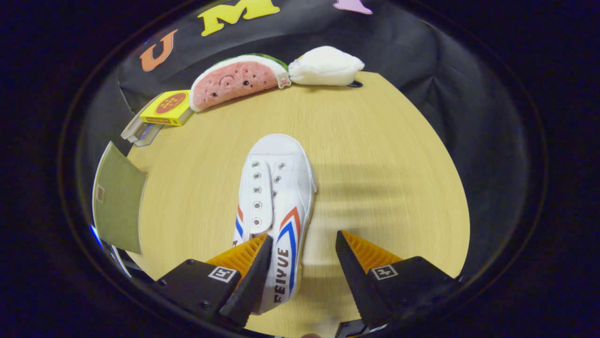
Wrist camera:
If you measured from the camera, how much farther would the wooden table located at (374,140) be than the white canvas shoe located at (276,196) in mm? Use a full sentence.
The camera's distance to the wooden table located at (374,140) is greater than its distance to the white canvas shoe located at (276,196) by 88 mm.

If you measured from the camera, how much farther would the white plush located at (326,65) be than the point at (338,211) in mm? Use a full sentence.
The camera's distance to the white plush located at (326,65) is greater than its distance to the point at (338,211) by 89 mm.

If you measured from the camera, how much farther would the watermelon-slice plush located at (234,80) be than the point at (416,254) in mm? Use a full sentence.
The camera's distance to the watermelon-slice plush located at (234,80) is greater than its distance to the point at (416,254) by 159 mm.

What depth does the camera see the point at (331,77) at in mm? Use a full sentence.
The distance between the camera and the point at (331,77) comes out to 291 mm.

distance camera the point at (392,100)
I need it in mm. Use a full sentence.
Measured from the camera, the point at (392,100) is 315 mm away.

What's the depth to the point at (197,110) in mm? Use a full sentence.
From where the picture was taken, the point at (197,110) is about 325 mm away.

